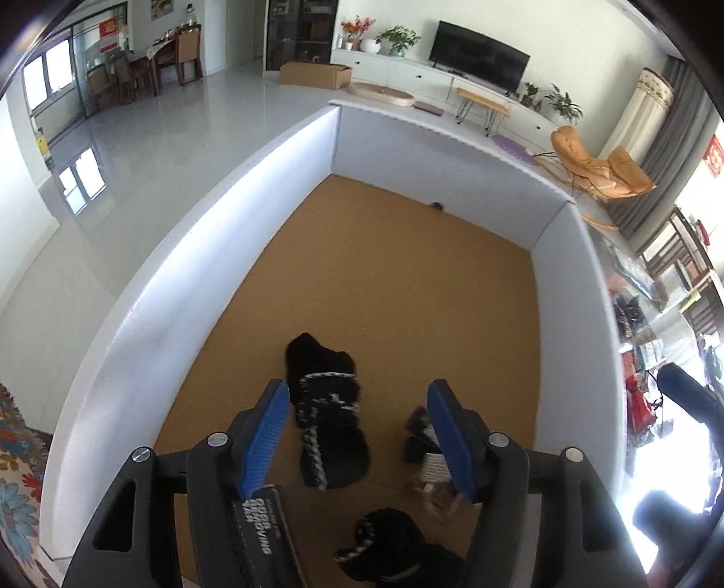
depth at the spot at (324, 395) (centimeters) = 15
the spot at (177, 178)-the spot at (516, 348) closer to camera = spot at (516, 348)
range the spot at (259, 283) to the spot at (131, 332) (centimeters) = 12
the spot at (263, 376) z distance from camera (centimeters) = 19
distant one of the spot at (131, 332), the spot at (259, 283) = spot at (259, 283)
distance camera to the spot at (528, 333) (centimeters) = 24
straight-line distance the spot at (263, 376) to the spot at (528, 333) (centimeters) = 25
